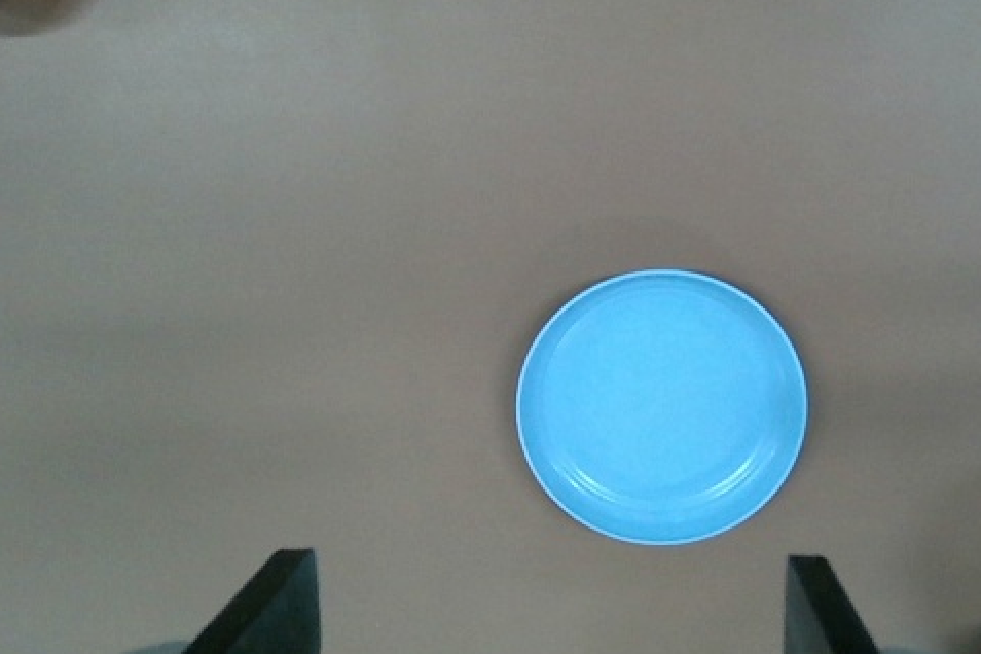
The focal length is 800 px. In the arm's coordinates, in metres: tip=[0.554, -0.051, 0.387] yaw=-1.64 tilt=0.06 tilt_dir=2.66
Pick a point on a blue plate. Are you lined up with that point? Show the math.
Blue plate: at (663, 389)
Where the gripper would land: (604, 273)
Offset right in the image ≈ 0.041 m
Offset up in the image ≈ -0.081 m
Image right, in the arm's axes = (cos(yaw), sin(yaw)) = (cos(-1.64), sin(-1.64)) = (-0.069, -0.998)
Image up, in the arm's axes = (-sin(yaw), cos(yaw)) = (0.998, -0.069)
Move = offset right × image right + offset up × image up = 0.041 × (-0.069, -0.998) + (-0.081) × (0.998, -0.069) = (-0.084, -0.035) m
New position = tip + move = (0.554, -0.051) + (-0.084, -0.035) = (0.470, -0.086) m
Distance to move = √((-0.084)² + (-0.035)²) = 0.091 m
Lined up (within 0.02 m)? 0.091 ≥ 0.02, so no
